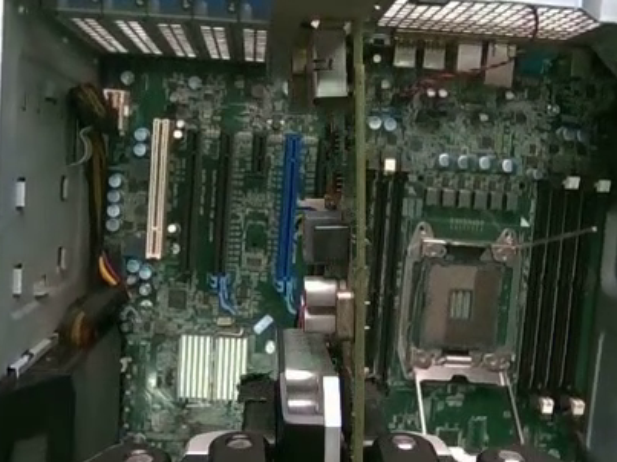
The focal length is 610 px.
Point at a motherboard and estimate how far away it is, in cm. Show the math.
Pixel: (486, 181)
Edges: (107, 246), (597, 248)
Size in pixels = √((597 - 107)² + (248 - 246)²) = 490 px
True size ≈ 31.7 cm
Distance from the camera = focal length × true size / size in pixels = 610 × 31.7 / 490 = 39.5 cm
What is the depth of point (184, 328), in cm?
38.7
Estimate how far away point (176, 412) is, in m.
0.39
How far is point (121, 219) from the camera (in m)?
0.38
